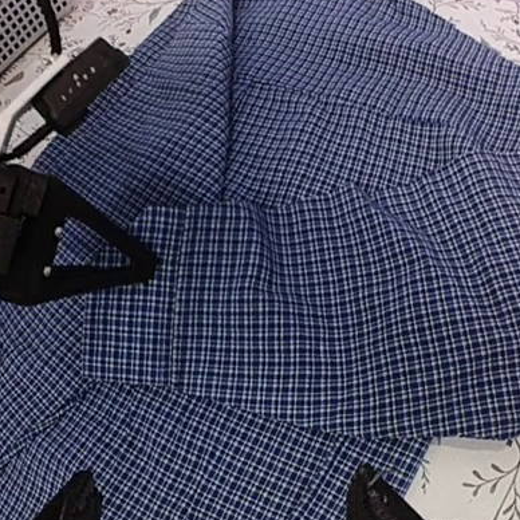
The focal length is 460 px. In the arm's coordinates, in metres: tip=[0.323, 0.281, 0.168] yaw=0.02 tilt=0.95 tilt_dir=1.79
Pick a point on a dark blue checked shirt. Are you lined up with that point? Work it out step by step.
Dark blue checked shirt: pixel (382, 216)
Spot straight below the gripper: (301, 481)
Error right in the image: about 0.065 m
Error up in the image: about 0.146 m
Image right, in the arm's axes = (cos(yaw), sin(yaw)) = (cos(0.02), sin(0.02)) = (1.000, 0.020)
Image up, in the arm's axes = (-sin(yaw), cos(yaw)) = (-0.020, 1.000)
Move = error right * image right + error up * image up = 0.065 * (1.000, 0.020) + 0.146 * (-0.020, 1.000) = (0.062, 0.147) m
Target = tip + move = (0.323, 0.281) + (0.062, 0.147) = (0.385, 0.428) m
Distance to move = sqrt(0.062^2 + 0.147^2) = 0.160 m
Lined up (within 0.02 m)? 0.160 >= 0.02, so no
